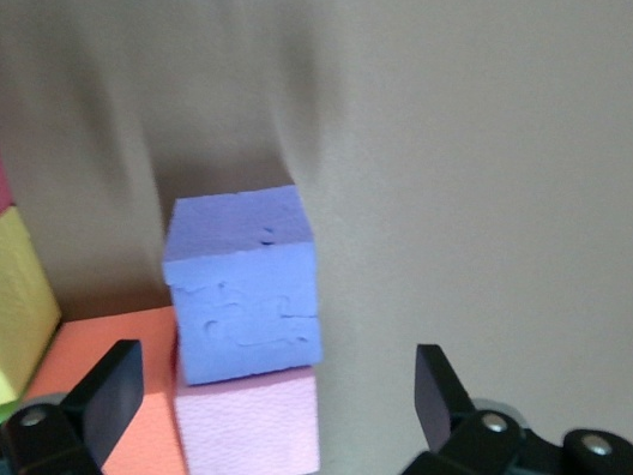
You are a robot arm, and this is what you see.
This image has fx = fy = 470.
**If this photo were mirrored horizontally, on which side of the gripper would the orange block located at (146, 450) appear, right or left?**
Right.

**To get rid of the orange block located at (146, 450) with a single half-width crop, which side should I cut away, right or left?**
Left.

